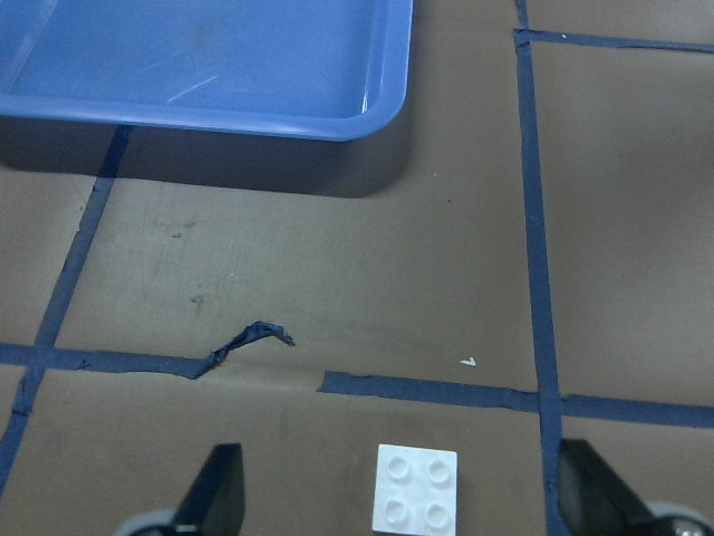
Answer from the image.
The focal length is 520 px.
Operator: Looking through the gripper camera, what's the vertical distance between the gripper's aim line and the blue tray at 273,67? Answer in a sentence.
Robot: For the arm to point straight at the blue tray at 273,67, its up/down shift in the gripper's own frame is 16.9 cm up.
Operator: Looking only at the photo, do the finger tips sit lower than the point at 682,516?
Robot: No.
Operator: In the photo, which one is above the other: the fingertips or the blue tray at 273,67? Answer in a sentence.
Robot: The blue tray at 273,67 appears above the fingertips in the photo.
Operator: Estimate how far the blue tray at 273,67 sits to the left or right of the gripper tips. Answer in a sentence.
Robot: Compared with the fingertips, the blue tray at 273,67 sits off to the side by 6.7 cm left.
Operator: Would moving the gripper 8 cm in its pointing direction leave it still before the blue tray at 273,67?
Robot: yes
